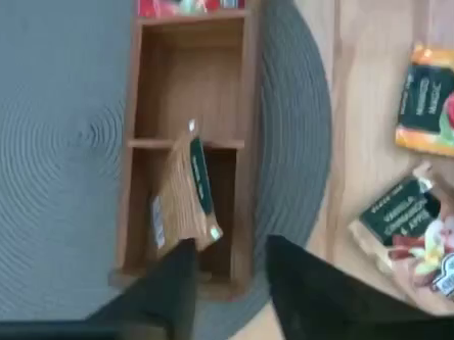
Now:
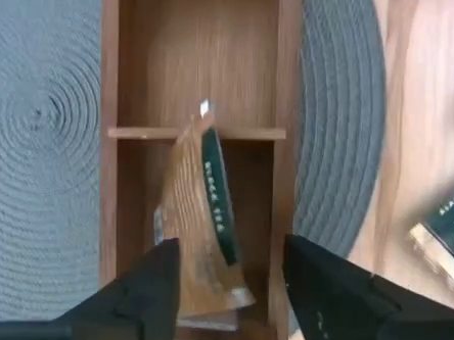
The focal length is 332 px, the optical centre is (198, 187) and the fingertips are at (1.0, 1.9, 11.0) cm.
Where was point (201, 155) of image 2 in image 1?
[190, 158]
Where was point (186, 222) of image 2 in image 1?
[177, 203]
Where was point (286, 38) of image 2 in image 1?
[248, 74]
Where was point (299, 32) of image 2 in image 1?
[259, 73]
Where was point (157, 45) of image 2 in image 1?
[167, 82]
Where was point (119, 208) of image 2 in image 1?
[131, 196]
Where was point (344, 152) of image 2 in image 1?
[301, 166]
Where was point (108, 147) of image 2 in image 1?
[127, 154]
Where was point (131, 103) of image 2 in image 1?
[145, 123]
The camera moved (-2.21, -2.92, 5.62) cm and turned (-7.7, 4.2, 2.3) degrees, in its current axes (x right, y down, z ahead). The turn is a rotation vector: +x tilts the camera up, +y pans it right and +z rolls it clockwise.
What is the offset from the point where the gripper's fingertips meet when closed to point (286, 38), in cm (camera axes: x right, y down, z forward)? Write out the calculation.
In image 1: (248, 74)
Lens distortion: small
Without the rotation = (248, 74) rotated by (7.7, -4.2, -2.3) degrees = (220, 21)
Parallax in x = 220 - 286 = -66 px
Pixels from centre = 220 - 198 = 22 px
Depth = (focal length * move right - pixels from centre * move ahead) / parallax = (332 * (-2.21) - 22 * 5.62) / (-66) = (-733.72 - 123.64) / (-66) = -857.36 / (-66) = 13.0 cm
Right of the camera = (x - centre x) * depth / focal length = (286 - 198) * 13.0 / 332 = 3.4 cm
Down from the camera = (y - centre y) * depth / focal length = (38 - 187) * 13.0 / 332 = -5.8 cm
Offset = (right, down, depth) - fingertips = (3.4, -5.8, 13.0) - (1.0, 1.9, 11.0) = (2.4, -7.7, 2.0) cm
Between the fingers? no
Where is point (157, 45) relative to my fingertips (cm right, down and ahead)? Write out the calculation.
In image 1: (167, 82)
Lens distortion: small
Without the rotation = (167, 82) rotated by (7.7, -4.2, -2.3) degrees = (134, 31)
Parallax in x = 134 - 157 = -23 px
Pixels from centre = 134 - 198 = -64 px
Depth = (focal length * move right - pixels from centre * move ahead) / parallax = (332 * (-2.21) - (-64) * 5.62) / (-23) = (-733.72 - (-359.68)) / (-23) = -374.04 / (-23) = 16.3 cm
Right of the camera = (x - centre x) * depth / focal length = (157 - 198) * 16.3 / 332 = -2.0 cm
Down from the camera = (y - centre y) * depth / focal length = (45 - 187) * 16.3 / 332 = -7.0 cm
Offset = (right, down, depth) - fingertips = (-2.0, -7.0, 16.3) - (1.0, 1.9, 11.0) = (-3.0, -8.9, 5.3) cm
Between the fingers? no
